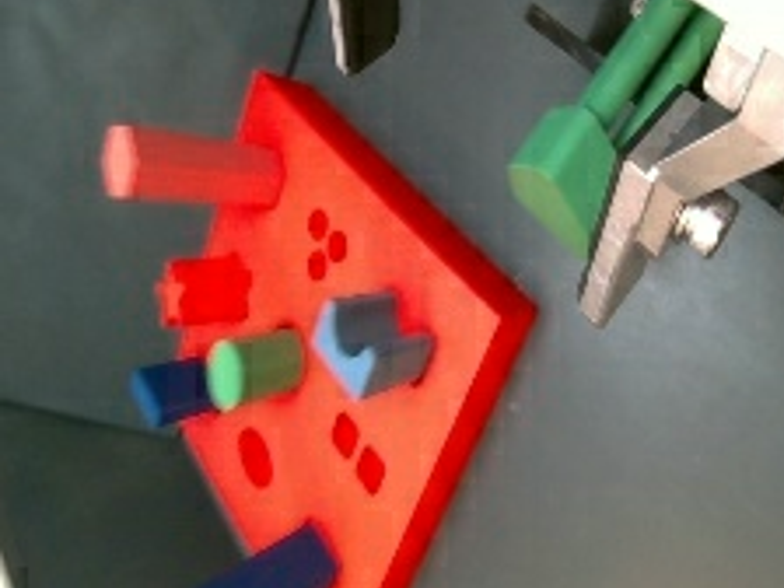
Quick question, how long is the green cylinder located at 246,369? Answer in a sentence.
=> Measured end to end, the green cylinder located at 246,369 is approximately 59 millimeters.
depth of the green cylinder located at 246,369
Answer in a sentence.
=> From the lens, the green cylinder located at 246,369 is about 328 millimeters away.
